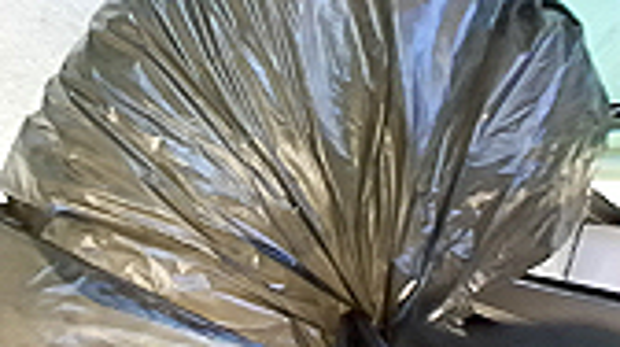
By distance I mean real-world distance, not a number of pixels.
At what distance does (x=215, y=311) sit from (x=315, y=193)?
0.059 m

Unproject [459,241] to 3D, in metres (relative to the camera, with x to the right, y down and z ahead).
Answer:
(0.056, 0.025, 0.125)

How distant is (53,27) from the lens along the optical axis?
0.589m

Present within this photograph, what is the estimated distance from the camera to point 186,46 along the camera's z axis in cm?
12.8

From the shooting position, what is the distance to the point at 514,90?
122mm

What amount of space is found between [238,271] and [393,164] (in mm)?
69

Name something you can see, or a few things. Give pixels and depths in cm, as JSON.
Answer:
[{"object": "black trash bag", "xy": [278, 175], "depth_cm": 12.2}]

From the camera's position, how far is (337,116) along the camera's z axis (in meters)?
0.119

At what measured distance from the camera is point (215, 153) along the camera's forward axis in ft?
0.410

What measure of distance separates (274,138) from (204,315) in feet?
0.236

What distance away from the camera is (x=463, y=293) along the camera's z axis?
132mm

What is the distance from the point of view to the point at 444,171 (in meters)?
0.119

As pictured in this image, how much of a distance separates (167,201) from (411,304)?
0.099 m

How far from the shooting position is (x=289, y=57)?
120mm

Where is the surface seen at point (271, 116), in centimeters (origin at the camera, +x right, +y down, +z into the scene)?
(-1.4, -2.1, 12.2)
